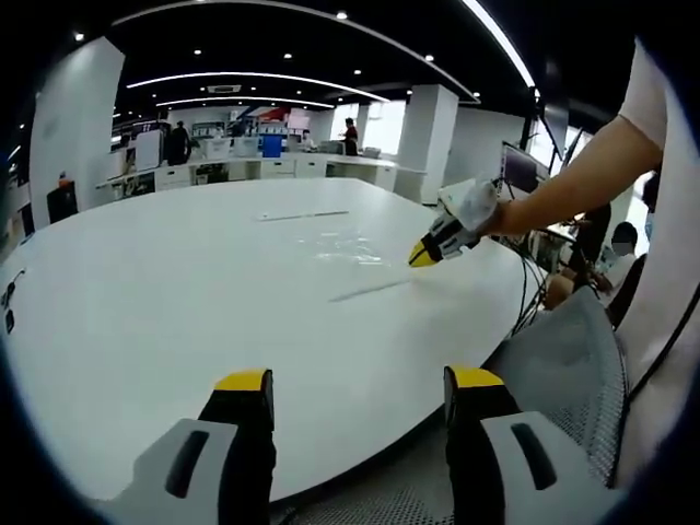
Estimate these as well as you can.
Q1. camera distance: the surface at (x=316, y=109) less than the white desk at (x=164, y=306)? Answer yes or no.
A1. no

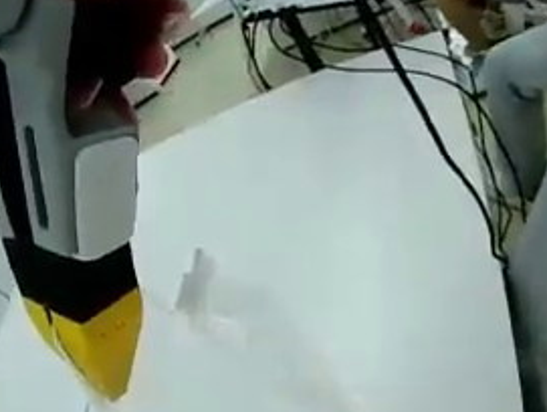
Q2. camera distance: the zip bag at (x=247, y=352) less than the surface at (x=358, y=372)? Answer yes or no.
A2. no

